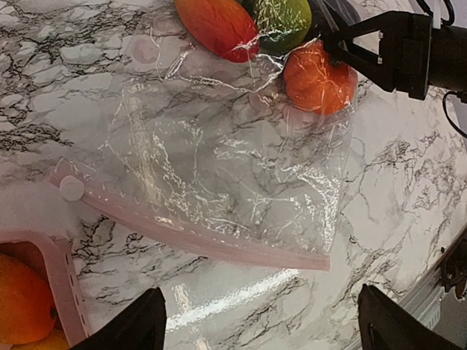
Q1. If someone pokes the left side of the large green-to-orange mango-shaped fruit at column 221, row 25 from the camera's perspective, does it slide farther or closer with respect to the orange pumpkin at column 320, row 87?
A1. Closer.

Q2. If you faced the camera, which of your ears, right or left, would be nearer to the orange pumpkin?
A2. Left.

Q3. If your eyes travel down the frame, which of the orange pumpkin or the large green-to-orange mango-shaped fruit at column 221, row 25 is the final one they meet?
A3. The orange pumpkin.

